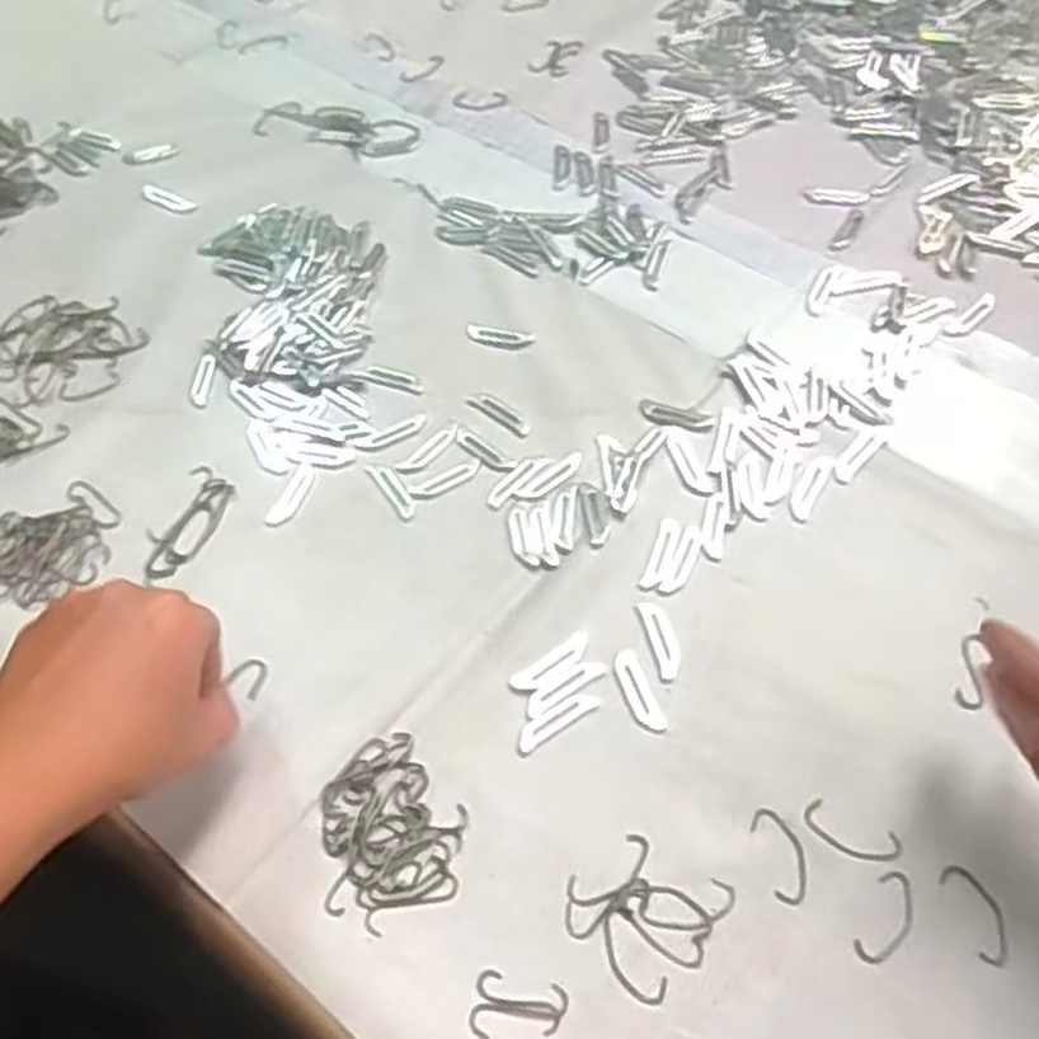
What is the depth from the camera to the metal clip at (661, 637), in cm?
46.7
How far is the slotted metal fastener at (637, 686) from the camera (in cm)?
45.3
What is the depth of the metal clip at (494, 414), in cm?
55.1
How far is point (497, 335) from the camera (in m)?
0.584
